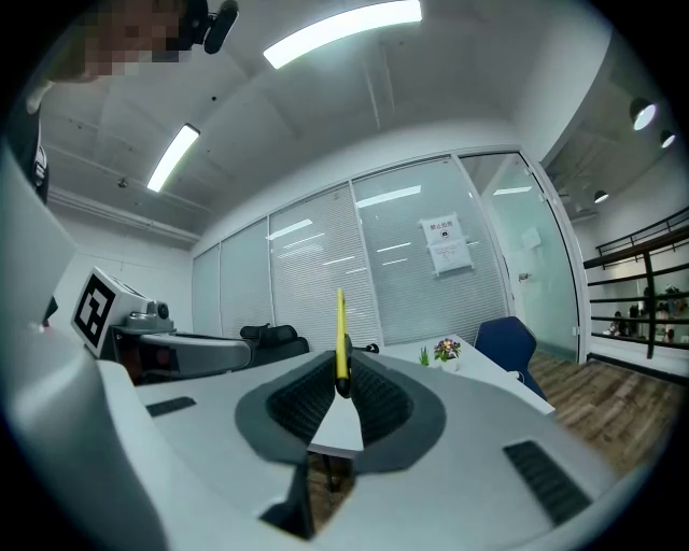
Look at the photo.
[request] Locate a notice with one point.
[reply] <444, 245>
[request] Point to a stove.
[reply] no stove in this image
